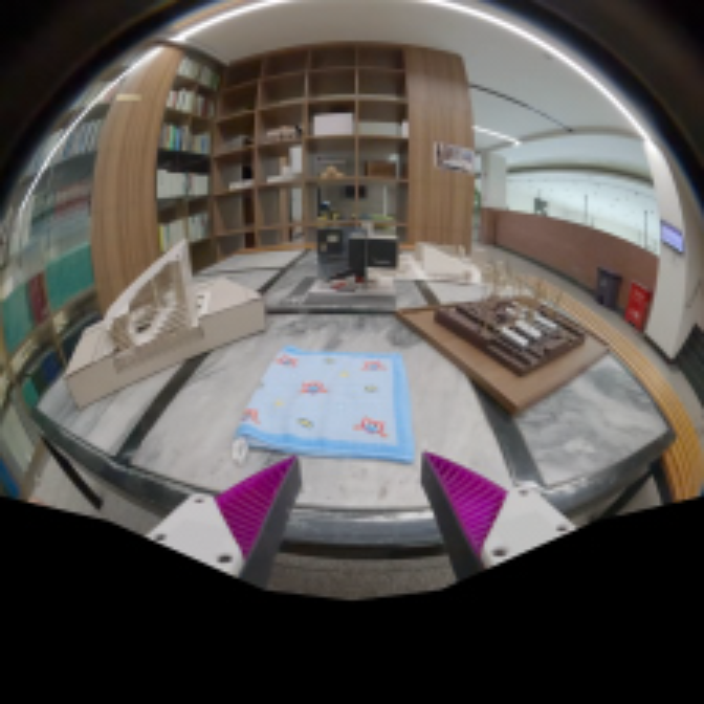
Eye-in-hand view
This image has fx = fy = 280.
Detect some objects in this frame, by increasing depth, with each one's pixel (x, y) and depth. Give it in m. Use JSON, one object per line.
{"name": "light blue towel", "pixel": [306, 403], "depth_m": 0.424}
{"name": "brown wooden board", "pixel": [517, 394], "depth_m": 0.427}
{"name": "white architectural model", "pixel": [165, 319], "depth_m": 0.484}
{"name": "dark brown architectural model", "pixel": [523, 334], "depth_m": 0.551}
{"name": "white architectural model", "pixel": [429, 259], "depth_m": 1.214}
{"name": "white box", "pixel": [328, 124], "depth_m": 2.167}

